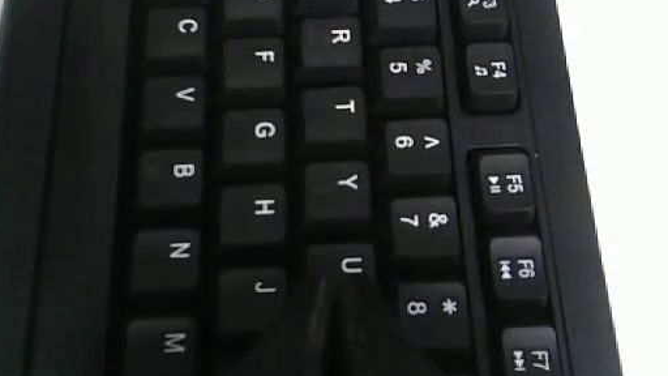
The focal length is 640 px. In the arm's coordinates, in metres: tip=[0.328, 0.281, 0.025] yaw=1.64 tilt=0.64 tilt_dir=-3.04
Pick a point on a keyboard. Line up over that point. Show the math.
Keyboard: pixel (257, 90)
Spot straight below the gripper: (333, 357)
Error right in the picture ≈ -0.019 m
Error up in the picture ≈ 0.062 m
Picture right, in the arm's axes = (cos(yaw), sin(yaw)) = (cos(1.64), sin(1.64)) = (-0.069, 0.998)
Picture up, in the arm's axes = (-sin(yaw), cos(yaw)) = (-0.998, -0.069)
Move = error right * picture right + error up * picture up = -0.019 * (-0.069, 0.998) + 0.062 * (-0.998, -0.069) = (-0.061, -0.023) m
Goal = tip + move = (0.328, 0.281) + (-0.061, -0.023) = (0.267, 0.258) m
Distance to move = sqrt((-0.061)^2 + (-0.023)^2) = 0.065 m
Already lined up (within 0.02 m)? 0.065 >= 0.02, so no
